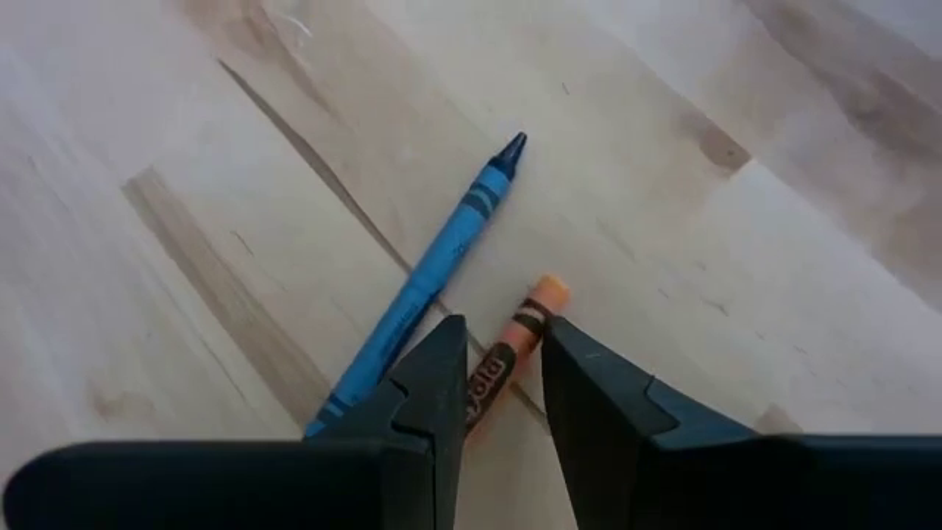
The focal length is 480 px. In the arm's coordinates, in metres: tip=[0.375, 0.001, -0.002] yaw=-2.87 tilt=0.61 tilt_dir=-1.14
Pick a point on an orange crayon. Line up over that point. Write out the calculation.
Orange crayon: pixel (505, 359)
Where the gripper would land: (515, 342)
Offset right in the picture ≈ -0.002 m
Offset up in the picture ≈ -0.004 m
Picture right, in the arm's axes = (cos(yaw), sin(yaw)) = (cos(-2.87), sin(-2.87)) = (-0.963, -0.268)
Picture up, in the arm's axes = (-sin(yaw), cos(yaw)) = (0.268, -0.963)
Move = offset right · picture right + offset up · picture up = -0.002 · (-0.963, -0.268) + (-0.004) · (0.268, -0.963) = (0.001, 0.004) m
New position = tip + move = (0.375, 0.001) + (0.001, 0.004) = (0.376, 0.005) m
Distance to move = √(0.001² + 0.004²) = 0.004 m
Lined up before the move (within 0.02 m)? 0.004 < 0.02, so yes
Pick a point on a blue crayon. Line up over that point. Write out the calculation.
Blue crayon: pixel (462, 228)
Where the gripper would land: (515, 342)
Offset right in the picture ≈ -0.012 m
Offset up in the picture ≈ 0.027 m
Picture right, in the arm's axes = (cos(yaw), sin(yaw)) = (cos(-2.87), sin(-2.87)) = (-0.963, -0.268)
Picture up, in the arm's axes = (-sin(yaw), cos(yaw)) = (0.268, -0.963)
Move = offset right · picture right + offset up · picture up = -0.012 · (-0.963, -0.268) + 0.027 · (0.268, -0.963) = (0.019, -0.023) m
New position = tip + move = (0.375, 0.001) + (0.019, -0.023) = (0.394, -0.022) m
Distance to move = √(0.019² + (-0.023)²) = 0.030 m
Lined up before the move (within 0.02 m)? 0.030 ≥ 0.02, so no
